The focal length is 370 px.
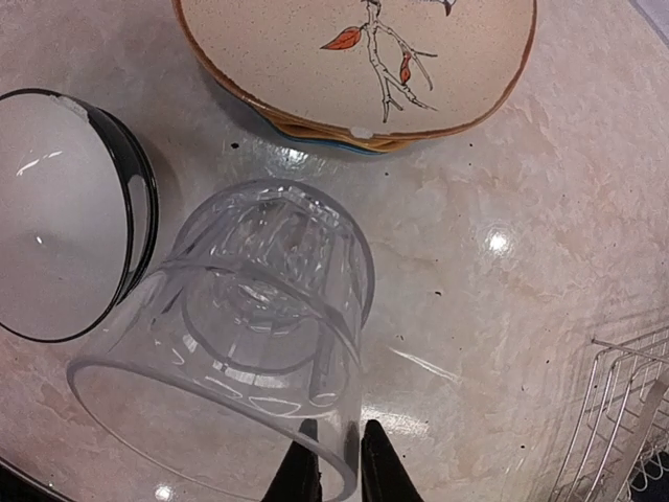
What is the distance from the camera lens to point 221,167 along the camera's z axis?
21.7cm

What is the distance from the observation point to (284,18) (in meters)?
0.154

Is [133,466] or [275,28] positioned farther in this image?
[133,466]

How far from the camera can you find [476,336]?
0.862 ft

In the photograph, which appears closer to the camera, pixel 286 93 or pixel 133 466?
pixel 286 93

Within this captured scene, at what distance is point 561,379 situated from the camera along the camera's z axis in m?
0.287

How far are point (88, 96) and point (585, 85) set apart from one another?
1.251ft

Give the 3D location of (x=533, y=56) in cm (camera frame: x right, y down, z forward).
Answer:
(15.3, -15.0, 22.9)

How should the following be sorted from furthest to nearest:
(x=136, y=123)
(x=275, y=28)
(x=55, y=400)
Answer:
(x=55, y=400) > (x=136, y=123) > (x=275, y=28)

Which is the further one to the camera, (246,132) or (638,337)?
(638,337)

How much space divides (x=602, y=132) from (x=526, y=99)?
89 mm

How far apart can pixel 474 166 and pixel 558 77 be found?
0.377ft

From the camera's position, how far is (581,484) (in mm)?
336

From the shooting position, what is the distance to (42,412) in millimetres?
228

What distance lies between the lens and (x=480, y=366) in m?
0.269

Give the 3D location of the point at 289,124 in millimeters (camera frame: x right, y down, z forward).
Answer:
(-23, -63, 177)

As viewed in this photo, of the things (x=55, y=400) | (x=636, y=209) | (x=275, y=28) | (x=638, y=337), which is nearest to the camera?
(x=275, y=28)

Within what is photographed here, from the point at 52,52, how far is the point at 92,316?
202 mm

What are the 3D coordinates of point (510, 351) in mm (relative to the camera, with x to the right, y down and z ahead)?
(142, 81, 271)

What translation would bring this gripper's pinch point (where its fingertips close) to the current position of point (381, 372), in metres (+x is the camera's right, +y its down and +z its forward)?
(0.032, 0.037, 0.163)

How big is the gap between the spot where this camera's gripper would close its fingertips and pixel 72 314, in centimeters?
13.0

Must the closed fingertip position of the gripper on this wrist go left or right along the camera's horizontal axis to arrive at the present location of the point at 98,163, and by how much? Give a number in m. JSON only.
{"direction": "left", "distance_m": 0.095}

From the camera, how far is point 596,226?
26.3 cm

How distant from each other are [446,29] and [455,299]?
178 mm

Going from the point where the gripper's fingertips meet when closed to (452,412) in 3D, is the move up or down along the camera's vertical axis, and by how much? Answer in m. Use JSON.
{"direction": "down", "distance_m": 0.081}

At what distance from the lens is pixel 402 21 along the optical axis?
166 mm

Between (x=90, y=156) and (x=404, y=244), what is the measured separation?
0.622 feet
